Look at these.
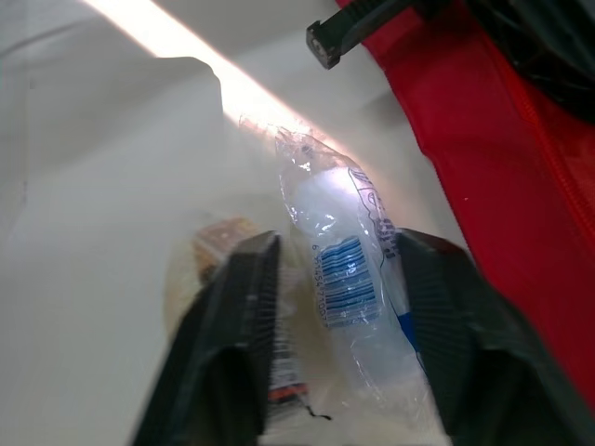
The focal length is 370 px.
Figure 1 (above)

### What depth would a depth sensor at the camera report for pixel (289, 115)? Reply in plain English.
Pixel (289, 115) lies at roughly 14.5 cm from the camera.

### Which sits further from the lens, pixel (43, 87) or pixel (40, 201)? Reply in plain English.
Between pixel (40, 201) and pixel (43, 87), the greater distance from the camera belongs to pixel (43, 87).

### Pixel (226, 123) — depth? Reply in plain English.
The range from the camera to pixel (226, 123) is 15.3 cm.

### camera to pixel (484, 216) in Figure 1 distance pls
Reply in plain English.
Pixel (484, 216) in Figure 1 sits 10.8 cm from the camera.

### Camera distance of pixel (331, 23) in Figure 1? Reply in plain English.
Measured from the camera, pixel (331, 23) in Figure 1 is 11.2 cm away.

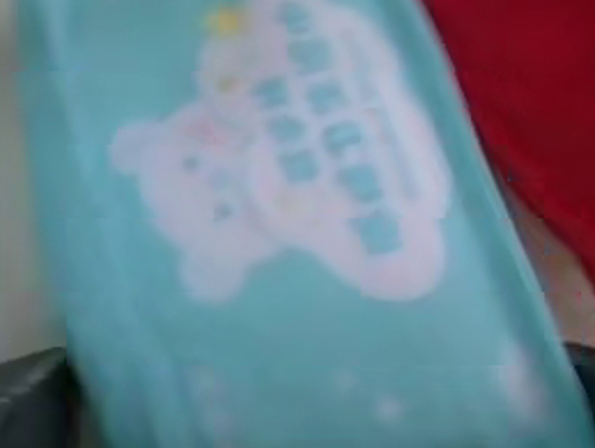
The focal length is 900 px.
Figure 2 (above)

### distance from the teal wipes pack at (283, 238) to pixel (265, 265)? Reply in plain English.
Taking depth into account, the teal wipes pack at (283, 238) and pixel (265, 265) are 0.3 cm apart.

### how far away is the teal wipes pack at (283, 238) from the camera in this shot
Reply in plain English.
The teal wipes pack at (283, 238) lies at roughly 8.8 cm from the camera.

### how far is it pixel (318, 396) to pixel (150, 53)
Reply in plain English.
The actual distance between pixel (318, 396) and pixel (150, 53) is close to 4.1 cm.

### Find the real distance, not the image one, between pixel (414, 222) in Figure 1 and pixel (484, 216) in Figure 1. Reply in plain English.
The distance from pixel (414, 222) in Figure 1 to pixel (484, 216) in Figure 1 is 2.1 cm.

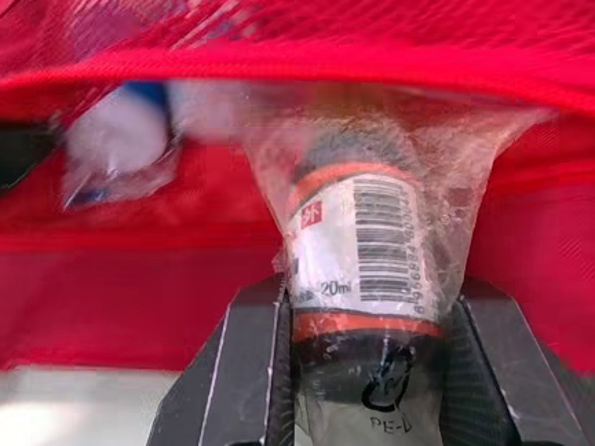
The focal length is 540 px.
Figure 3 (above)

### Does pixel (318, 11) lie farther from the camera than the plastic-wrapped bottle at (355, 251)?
Yes.

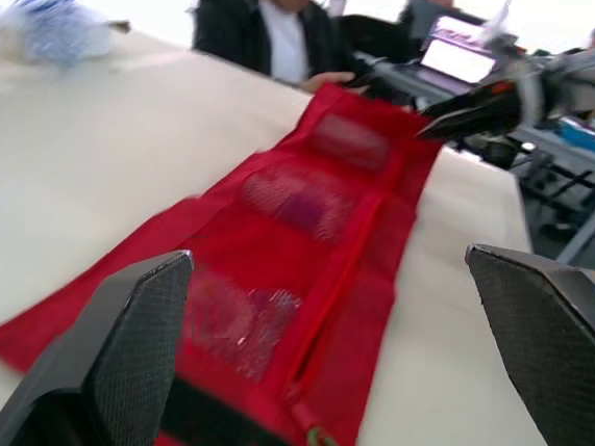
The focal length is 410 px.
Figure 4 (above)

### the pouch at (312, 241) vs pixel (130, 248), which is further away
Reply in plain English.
Of the pouch at (312, 241) and pixel (130, 248), the camera is farther from the pouch at (312, 241).

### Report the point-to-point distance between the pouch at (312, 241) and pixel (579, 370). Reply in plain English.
Between the pouch at (312, 241) and pixel (579, 370), the distance is 25.8 cm.

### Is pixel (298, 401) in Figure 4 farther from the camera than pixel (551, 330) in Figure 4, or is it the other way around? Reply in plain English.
Ranking pixel (298, 401) in Figure 4 and pixel (551, 330) in Figure 4 by depth, the farther comes out as pixel (298, 401) in Figure 4.

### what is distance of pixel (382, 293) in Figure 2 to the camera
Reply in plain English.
Measured from the camera, pixel (382, 293) in Figure 2 is 8.6 cm away.

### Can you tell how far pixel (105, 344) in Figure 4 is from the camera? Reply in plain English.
Pixel (105, 344) in Figure 4 sits 6.0 cm from the camera.

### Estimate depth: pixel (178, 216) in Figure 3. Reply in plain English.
The estimated depth of pixel (178, 216) in Figure 3 from the camera is 13.5 cm.

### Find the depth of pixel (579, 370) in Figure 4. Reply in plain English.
Pixel (579, 370) in Figure 4 is at a depth of 6.4 cm.

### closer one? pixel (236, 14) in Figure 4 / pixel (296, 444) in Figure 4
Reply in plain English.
Of pixel (236, 14) in Figure 4 and pixel (296, 444) in Figure 4, the lower depth value goes to pixel (296, 444) in Figure 4.

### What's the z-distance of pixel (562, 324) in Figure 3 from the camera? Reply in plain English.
Measured from the camera, pixel (562, 324) in Figure 3 is 8.8 cm away.

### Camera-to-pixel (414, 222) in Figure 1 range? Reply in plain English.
The scene depth at pixel (414, 222) in Figure 1 is 11.3 cm.

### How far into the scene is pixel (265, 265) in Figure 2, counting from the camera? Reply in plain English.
The distance from the camera to pixel (265, 265) in Figure 2 comes out to 8.6 cm.

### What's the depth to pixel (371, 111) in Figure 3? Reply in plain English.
In camera coordinates, pixel (371, 111) in Figure 3 has a depth of 9.4 cm.

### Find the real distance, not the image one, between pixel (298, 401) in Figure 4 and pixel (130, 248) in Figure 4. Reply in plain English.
Pixel (130, 248) in Figure 4 lies at a distance from pixel (298, 401) in Figure 4 of about 13.9 cm.

